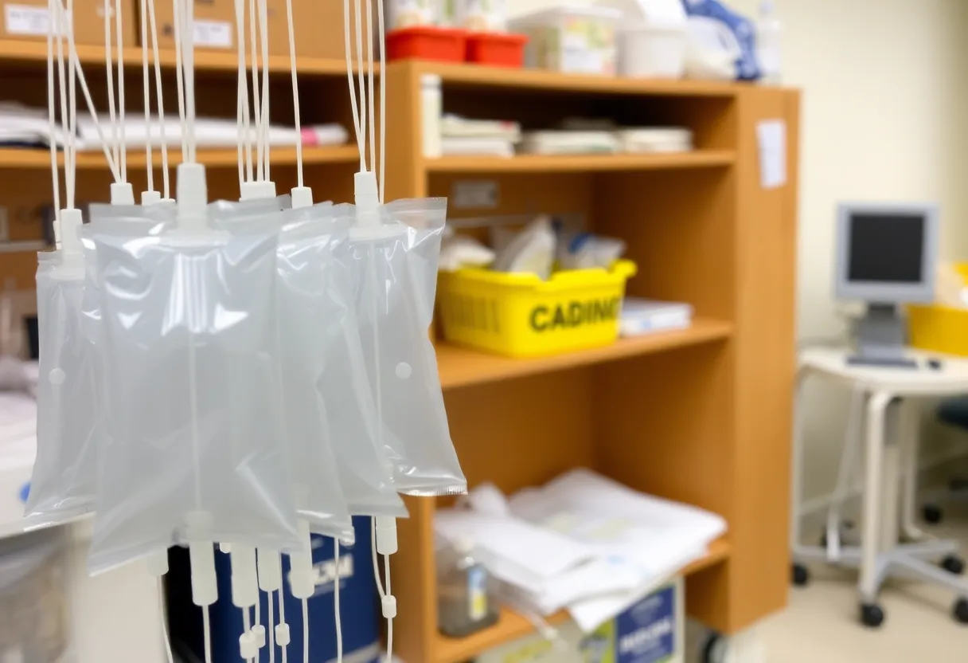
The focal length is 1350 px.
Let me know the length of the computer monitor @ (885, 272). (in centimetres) ~36 cm
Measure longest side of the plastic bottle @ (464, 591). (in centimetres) ~16 cm
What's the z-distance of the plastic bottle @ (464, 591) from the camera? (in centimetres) ~222 cm
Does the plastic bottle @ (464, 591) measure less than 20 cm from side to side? yes
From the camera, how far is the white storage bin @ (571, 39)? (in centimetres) ~223 cm
